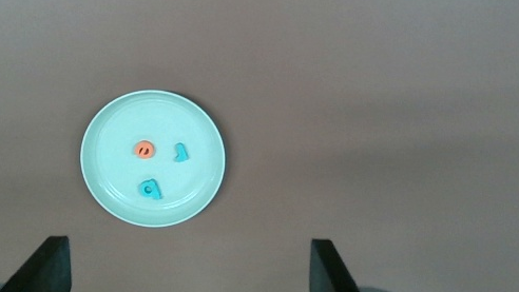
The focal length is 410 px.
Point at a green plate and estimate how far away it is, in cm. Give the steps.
Pixel: (162, 188)
Opposite edges: (80, 158), (225, 158)
Size in the image = 225 - 80 = 145 px
True size ~ 19.9 cm
Depth = focal length * true size / size in the image = 410 * 19.9 / 145 = 56.3 cm
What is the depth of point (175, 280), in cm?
62.8
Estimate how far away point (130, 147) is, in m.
0.579
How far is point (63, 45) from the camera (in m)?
0.556
